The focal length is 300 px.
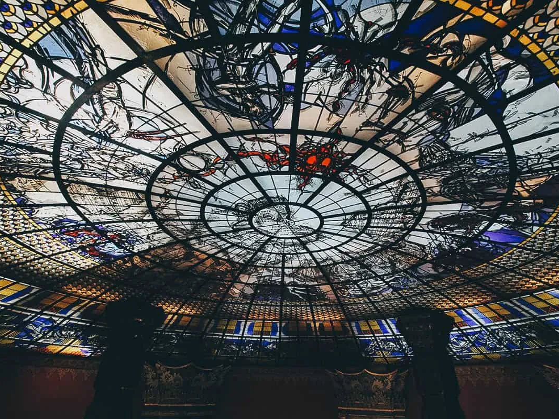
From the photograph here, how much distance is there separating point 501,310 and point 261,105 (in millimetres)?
12139

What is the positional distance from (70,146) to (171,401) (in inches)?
558

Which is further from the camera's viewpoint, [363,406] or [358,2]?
[363,406]

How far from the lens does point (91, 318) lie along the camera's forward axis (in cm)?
1317

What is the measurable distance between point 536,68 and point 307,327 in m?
14.1

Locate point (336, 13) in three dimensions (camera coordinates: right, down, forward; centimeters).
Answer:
(60, -207, 319)

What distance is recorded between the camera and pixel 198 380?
15.1 meters

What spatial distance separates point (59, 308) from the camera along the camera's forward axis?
1216cm

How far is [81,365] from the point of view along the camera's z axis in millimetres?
14101

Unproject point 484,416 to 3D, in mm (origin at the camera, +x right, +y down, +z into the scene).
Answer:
(8202, 8284, 11908)

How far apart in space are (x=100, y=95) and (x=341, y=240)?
678 centimetres

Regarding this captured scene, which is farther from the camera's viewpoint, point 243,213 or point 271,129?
point 243,213

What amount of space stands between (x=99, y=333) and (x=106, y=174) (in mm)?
10992

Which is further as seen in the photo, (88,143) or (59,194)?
(59,194)

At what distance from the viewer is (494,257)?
8312mm

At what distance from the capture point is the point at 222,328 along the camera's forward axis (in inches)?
601

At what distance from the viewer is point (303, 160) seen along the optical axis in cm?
582

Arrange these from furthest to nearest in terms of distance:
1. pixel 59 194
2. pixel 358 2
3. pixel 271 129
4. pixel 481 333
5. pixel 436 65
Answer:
pixel 481 333
pixel 59 194
pixel 271 129
pixel 436 65
pixel 358 2

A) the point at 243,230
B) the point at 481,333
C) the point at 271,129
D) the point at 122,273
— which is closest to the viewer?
the point at 271,129

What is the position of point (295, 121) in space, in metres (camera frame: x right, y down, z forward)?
(0.26, -1.40, 4.82)

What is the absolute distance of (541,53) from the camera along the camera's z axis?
131 inches

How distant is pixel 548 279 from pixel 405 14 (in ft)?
32.0

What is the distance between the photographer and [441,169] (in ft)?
18.3
